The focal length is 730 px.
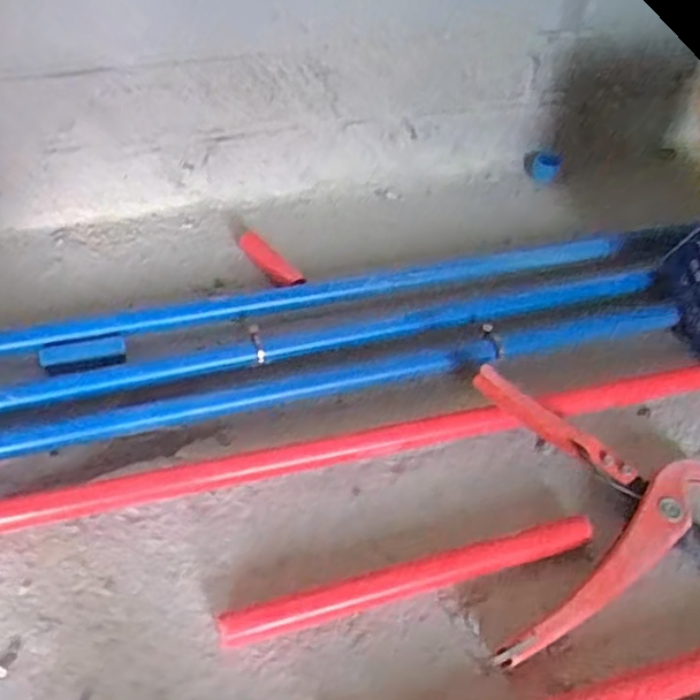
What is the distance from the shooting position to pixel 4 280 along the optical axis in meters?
0.66

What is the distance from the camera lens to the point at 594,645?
0.43m

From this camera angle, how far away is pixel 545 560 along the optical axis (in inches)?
18.63

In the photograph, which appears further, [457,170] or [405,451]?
[457,170]

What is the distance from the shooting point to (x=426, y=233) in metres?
0.77

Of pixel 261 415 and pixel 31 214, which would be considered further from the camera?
pixel 31 214

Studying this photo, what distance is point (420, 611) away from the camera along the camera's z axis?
17.70 inches

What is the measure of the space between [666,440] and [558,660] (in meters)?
0.21

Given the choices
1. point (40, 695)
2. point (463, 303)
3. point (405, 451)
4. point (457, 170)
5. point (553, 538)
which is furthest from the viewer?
point (457, 170)

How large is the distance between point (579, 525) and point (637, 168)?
46.9 centimetres

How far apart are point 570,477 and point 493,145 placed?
405 millimetres

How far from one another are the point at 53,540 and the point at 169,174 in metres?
0.36

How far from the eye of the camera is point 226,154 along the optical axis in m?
0.68

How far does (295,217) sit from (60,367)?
29.1 centimetres

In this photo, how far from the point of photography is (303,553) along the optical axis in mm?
476

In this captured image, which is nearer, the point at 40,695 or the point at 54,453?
the point at 40,695

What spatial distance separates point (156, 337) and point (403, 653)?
0.999ft

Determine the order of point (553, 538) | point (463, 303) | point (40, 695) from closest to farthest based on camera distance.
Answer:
point (40, 695), point (553, 538), point (463, 303)

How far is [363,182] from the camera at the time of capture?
29.13 inches

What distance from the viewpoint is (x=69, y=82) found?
602mm

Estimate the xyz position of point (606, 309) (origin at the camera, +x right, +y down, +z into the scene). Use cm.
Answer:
(22.3, -3.6, 63.6)

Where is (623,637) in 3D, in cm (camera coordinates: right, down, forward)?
(16.4, 17.2, 43.8)

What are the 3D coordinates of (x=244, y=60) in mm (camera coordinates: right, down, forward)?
(-89, -246, 620)
